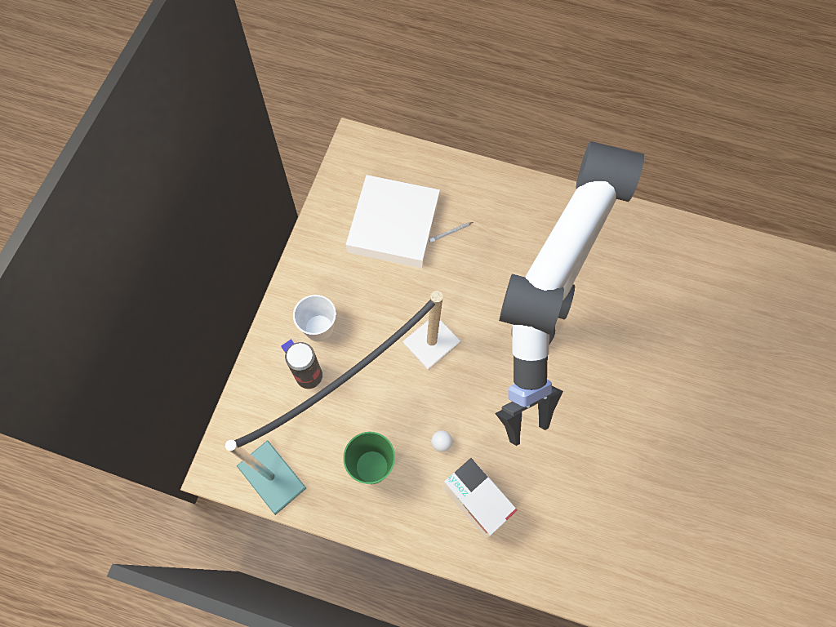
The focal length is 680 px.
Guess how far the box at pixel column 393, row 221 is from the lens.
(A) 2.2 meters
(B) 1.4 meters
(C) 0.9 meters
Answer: B
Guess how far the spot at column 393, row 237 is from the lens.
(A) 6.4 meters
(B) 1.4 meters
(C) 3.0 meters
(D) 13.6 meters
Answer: B
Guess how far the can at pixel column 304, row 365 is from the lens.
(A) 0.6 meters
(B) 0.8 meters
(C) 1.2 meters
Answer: C
